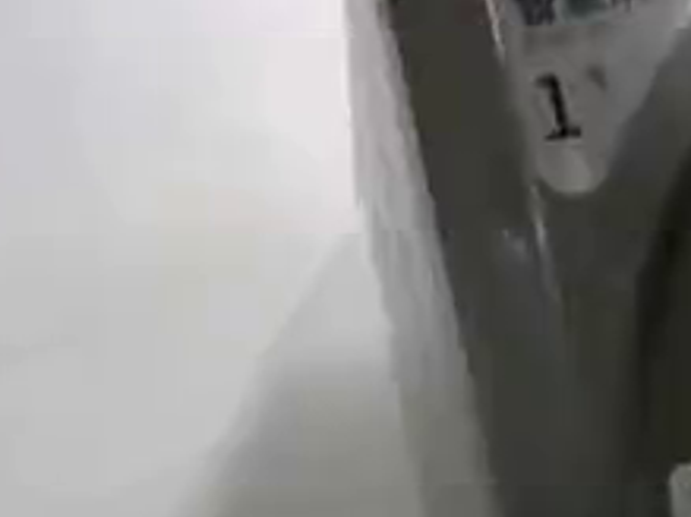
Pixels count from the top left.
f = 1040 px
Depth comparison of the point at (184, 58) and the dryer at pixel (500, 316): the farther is the point at (184, 58).
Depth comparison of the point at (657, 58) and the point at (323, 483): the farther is the point at (323, 483).
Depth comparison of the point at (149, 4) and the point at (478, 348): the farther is the point at (149, 4).
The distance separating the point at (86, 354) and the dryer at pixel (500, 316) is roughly 0.88 m.
